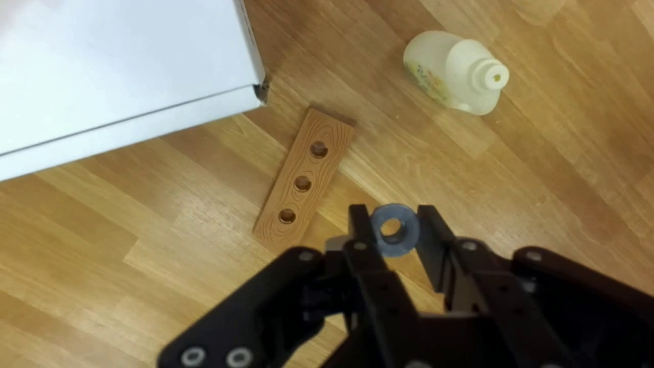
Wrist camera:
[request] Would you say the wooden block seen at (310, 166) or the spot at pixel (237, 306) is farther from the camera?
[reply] The wooden block seen at (310, 166).
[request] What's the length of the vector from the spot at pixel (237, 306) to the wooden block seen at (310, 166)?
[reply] ~8.1 inches.
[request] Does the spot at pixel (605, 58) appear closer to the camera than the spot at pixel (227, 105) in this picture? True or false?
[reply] False.
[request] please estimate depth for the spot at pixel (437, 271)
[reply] ~5.6 inches.
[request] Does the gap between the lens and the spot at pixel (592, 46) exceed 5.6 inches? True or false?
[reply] True.
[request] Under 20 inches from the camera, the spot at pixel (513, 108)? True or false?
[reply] True.
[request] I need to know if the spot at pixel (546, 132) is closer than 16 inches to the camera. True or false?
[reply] True.
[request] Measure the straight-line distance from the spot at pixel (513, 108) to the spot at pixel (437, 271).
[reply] ~8.7 inches.
